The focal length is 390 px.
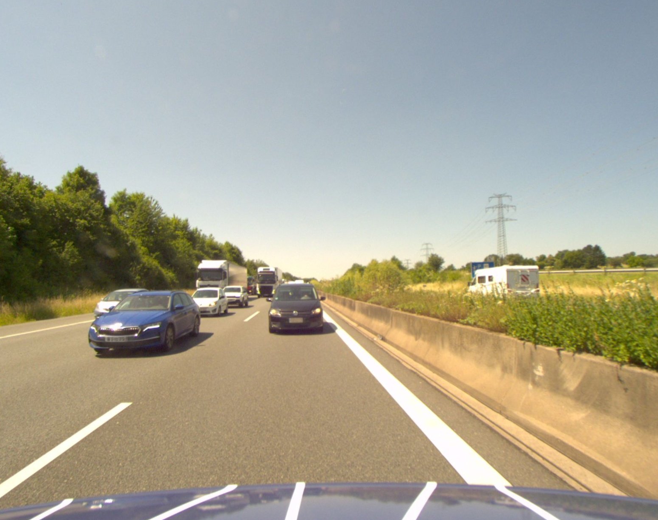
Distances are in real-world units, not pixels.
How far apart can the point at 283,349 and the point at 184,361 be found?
2.55 meters

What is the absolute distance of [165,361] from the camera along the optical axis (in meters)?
8.40

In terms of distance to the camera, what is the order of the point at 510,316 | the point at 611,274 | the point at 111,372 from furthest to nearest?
the point at 611,274, the point at 111,372, the point at 510,316

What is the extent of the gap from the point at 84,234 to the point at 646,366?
131 feet

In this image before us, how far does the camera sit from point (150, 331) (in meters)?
8.58

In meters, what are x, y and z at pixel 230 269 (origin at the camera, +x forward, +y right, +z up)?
(37.56, -9.87, -1.02)

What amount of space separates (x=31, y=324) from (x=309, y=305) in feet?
45.9

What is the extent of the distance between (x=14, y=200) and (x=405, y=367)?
32093 mm

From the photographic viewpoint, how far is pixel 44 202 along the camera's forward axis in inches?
1273

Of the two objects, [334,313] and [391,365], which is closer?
[391,365]

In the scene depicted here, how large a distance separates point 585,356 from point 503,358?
124cm

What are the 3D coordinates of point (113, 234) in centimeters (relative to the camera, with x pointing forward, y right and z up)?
(4239, -2444, 286)

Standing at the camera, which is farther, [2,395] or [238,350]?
[238,350]

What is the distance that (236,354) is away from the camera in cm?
911

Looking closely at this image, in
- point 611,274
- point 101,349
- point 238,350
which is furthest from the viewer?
point 611,274

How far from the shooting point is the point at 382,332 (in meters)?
11.0

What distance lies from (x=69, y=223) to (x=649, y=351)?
137ft

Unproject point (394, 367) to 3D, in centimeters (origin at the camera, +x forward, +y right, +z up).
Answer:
(761, 125, -213)

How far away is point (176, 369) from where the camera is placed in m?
7.51

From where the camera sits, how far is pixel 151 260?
43326mm

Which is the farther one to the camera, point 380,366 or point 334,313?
point 334,313

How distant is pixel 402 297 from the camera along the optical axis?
41.5 feet

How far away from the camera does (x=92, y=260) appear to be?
120 feet
